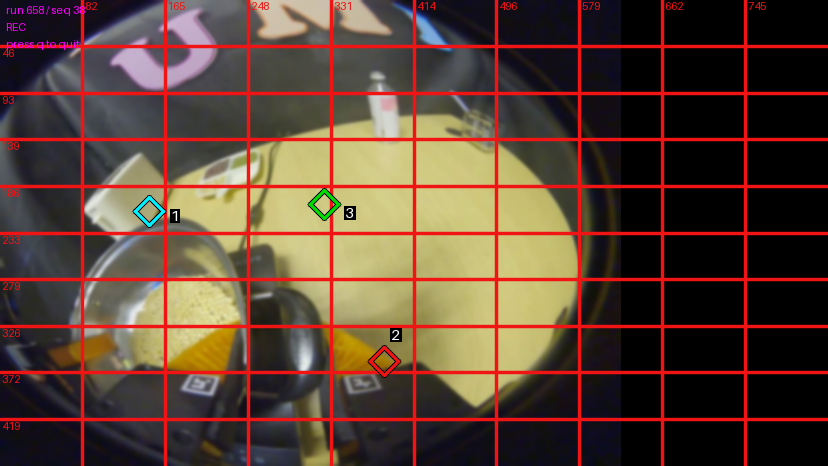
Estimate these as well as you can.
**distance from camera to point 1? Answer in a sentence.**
The distance between the lens and point 1 is 35.2 centimeters.

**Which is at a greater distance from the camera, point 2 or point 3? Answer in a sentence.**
Seen from the camera, of point 2 and point 3 the further one is point 3.

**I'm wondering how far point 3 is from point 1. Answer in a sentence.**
Between point 1 and point 3, the distance is 37.2 centimeters.

